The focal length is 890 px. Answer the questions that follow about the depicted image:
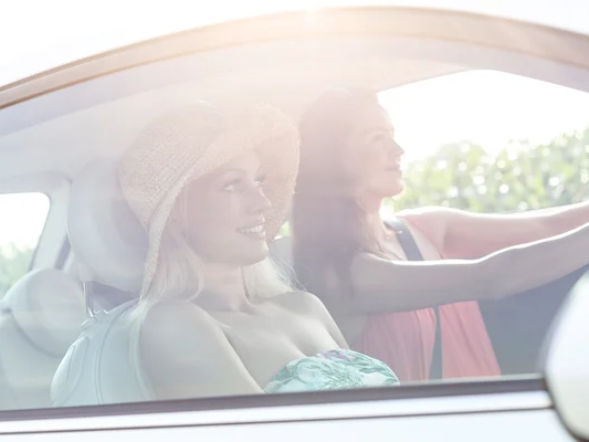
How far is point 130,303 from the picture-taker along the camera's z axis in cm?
175

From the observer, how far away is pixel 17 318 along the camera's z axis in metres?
1.89

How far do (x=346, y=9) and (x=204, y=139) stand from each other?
1.22 ft

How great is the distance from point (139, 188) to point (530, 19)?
790mm

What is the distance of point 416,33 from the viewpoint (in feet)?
5.01

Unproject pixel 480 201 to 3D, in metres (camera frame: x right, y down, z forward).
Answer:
(0.32, -0.03, 1.52)

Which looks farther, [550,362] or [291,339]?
[291,339]

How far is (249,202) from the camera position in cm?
166

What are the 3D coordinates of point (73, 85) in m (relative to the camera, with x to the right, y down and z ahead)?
(-0.43, -0.27, 1.74)

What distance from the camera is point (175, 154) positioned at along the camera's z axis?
1.71m

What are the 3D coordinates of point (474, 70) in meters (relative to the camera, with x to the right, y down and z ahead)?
(0.31, -0.26, 1.52)

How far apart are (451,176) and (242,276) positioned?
443 mm

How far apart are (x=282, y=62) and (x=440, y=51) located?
29 cm

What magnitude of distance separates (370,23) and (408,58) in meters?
0.09

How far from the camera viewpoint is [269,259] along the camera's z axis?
1.65 meters

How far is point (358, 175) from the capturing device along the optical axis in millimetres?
1614

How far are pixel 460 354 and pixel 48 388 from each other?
0.86 meters

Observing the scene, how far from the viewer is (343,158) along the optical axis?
1616 millimetres

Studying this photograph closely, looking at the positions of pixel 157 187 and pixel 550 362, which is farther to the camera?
pixel 157 187

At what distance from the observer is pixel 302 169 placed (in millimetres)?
1616

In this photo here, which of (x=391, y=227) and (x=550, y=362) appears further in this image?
(x=391, y=227)
